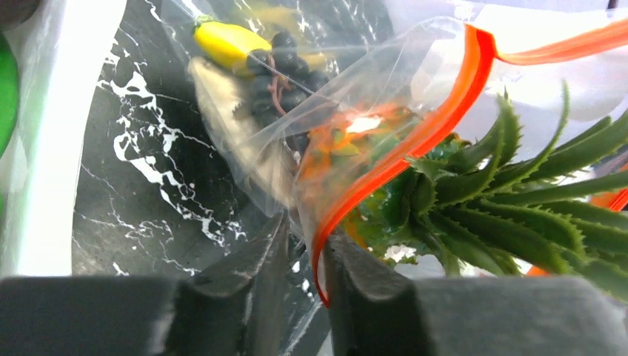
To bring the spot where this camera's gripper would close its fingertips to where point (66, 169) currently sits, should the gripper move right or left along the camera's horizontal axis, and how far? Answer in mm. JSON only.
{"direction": "left", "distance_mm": 82}

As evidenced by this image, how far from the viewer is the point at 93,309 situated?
32 mm

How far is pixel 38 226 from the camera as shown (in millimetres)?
105

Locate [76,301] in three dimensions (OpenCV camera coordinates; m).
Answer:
(-0.024, 0.012, 0.032)

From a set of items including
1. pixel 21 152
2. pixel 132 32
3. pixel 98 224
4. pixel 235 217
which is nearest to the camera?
pixel 21 152

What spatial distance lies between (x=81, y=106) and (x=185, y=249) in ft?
0.656

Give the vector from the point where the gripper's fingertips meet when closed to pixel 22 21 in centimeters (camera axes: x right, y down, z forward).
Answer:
(-13.6, -9.5, 0.3)

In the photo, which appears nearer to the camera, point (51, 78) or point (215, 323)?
point (215, 323)

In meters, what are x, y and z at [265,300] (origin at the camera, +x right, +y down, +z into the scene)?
(-0.009, 0.024, 0.065)

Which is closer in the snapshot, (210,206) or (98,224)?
(98,224)

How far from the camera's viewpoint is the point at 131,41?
0.261m

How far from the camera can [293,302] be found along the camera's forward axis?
0.392 metres

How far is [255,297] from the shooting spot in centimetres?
6.0

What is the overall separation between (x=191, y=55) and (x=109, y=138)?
0.360ft

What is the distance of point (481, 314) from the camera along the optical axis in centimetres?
3.1

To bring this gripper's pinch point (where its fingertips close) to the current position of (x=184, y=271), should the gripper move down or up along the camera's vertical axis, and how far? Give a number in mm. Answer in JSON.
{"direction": "down", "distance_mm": 63}

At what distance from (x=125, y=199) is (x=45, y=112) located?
6.26 inches

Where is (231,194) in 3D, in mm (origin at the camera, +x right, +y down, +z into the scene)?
(-79, 14, 329)

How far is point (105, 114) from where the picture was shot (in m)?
0.245

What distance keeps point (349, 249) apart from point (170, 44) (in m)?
0.271

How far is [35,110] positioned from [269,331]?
12.7 centimetres

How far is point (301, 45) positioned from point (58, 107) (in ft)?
1.148

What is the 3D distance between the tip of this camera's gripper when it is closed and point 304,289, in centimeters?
28.3

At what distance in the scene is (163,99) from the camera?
0.279 m

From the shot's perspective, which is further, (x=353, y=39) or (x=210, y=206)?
(x=353, y=39)

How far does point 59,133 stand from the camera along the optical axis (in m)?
0.109

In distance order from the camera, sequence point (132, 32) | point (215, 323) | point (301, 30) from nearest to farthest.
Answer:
point (215, 323) → point (132, 32) → point (301, 30)
